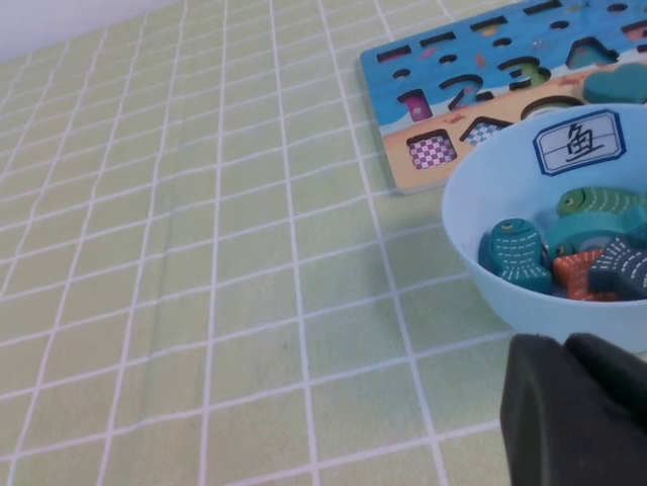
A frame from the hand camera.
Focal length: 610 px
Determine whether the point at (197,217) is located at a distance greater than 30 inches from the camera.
no
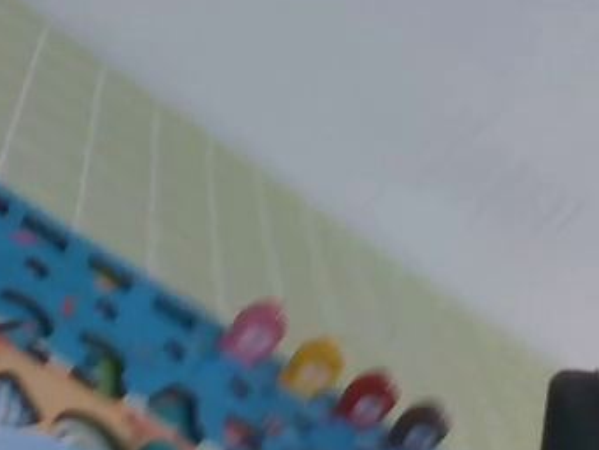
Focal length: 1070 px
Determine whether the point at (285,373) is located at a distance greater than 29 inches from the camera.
no
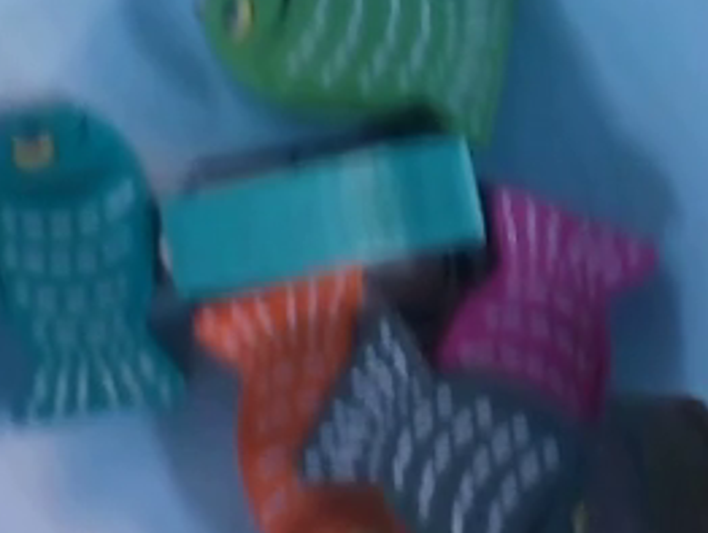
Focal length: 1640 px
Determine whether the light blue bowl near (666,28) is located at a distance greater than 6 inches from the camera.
yes
